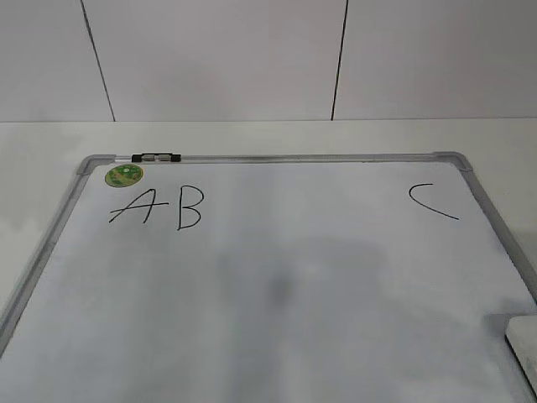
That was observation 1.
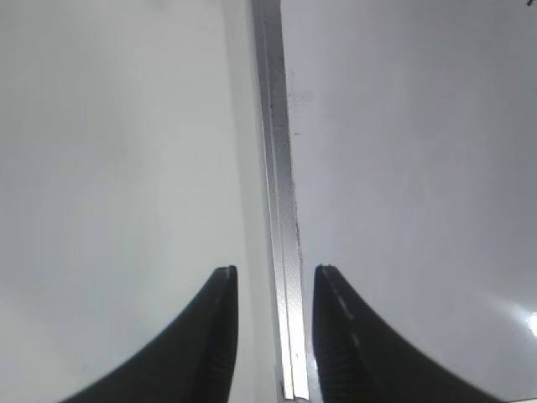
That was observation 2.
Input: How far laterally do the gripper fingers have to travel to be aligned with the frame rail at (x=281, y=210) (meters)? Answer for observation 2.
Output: right 0.006
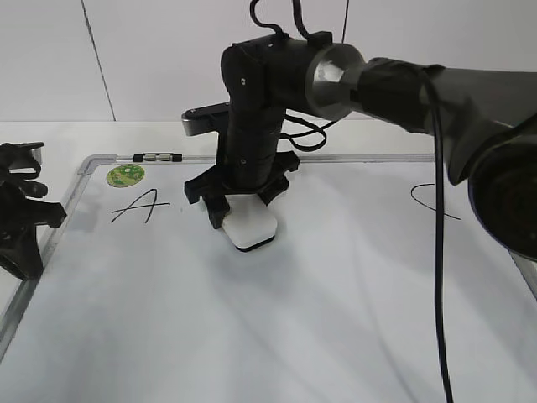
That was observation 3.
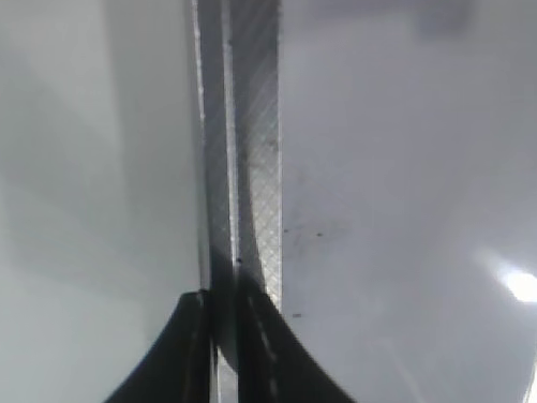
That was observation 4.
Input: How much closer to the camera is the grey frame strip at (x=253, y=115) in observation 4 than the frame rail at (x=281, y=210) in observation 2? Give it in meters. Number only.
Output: 0.207
